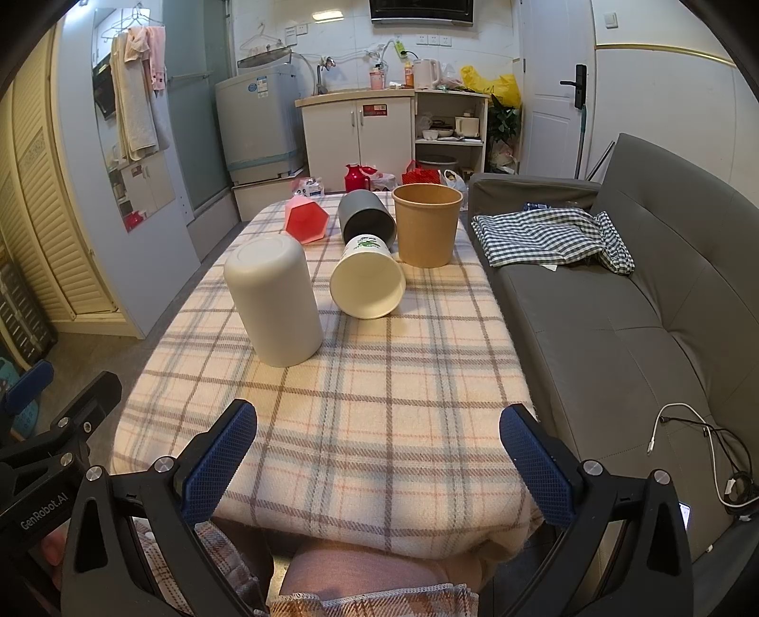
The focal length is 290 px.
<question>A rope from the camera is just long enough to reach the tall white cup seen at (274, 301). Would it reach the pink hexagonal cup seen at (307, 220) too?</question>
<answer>no</answer>
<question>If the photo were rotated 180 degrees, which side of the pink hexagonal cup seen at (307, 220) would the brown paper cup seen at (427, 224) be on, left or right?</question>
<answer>left</answer>
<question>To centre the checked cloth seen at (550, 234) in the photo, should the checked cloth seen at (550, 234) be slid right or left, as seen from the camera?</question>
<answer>left</answer>
